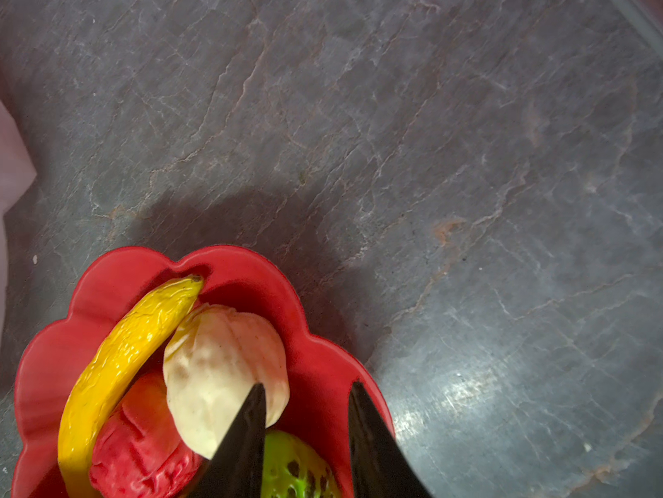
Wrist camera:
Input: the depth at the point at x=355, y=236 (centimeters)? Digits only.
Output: 19.2
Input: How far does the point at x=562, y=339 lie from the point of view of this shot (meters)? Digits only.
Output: 0.177
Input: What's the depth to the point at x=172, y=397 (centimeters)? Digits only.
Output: 13.9
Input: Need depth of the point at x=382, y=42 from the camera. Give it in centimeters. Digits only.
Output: 19.2
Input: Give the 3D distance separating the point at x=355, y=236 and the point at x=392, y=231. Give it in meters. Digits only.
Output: 0.024
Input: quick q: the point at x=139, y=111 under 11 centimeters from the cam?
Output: No.
